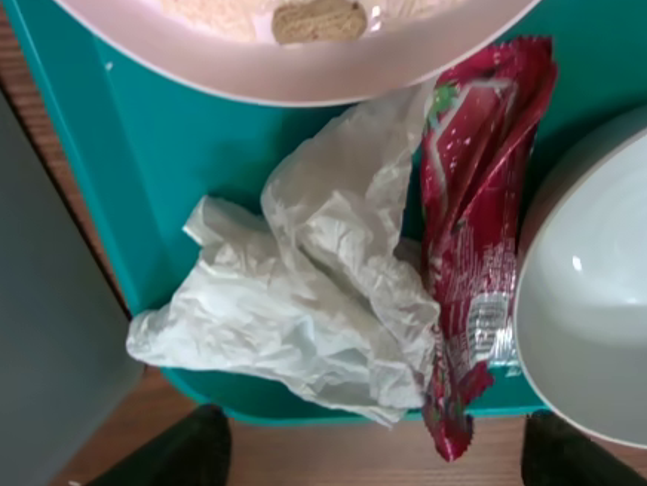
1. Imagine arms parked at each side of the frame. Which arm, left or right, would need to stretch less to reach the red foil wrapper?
Right.
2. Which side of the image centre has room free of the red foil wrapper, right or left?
Left.
